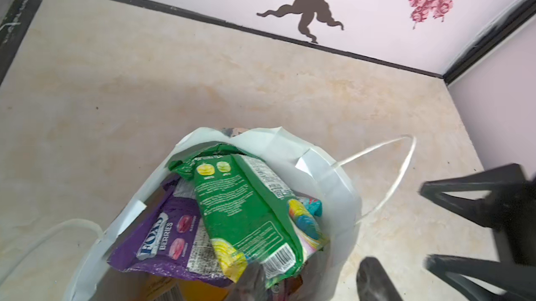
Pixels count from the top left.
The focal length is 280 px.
To keep clear of the purple packet seen at (164, 249), should the operator jog the gripper to the left or right, as seen in the camera image? right
Is the purple packet seen at (164, 249)'s pixel x-coordinate greater than half the image width? no
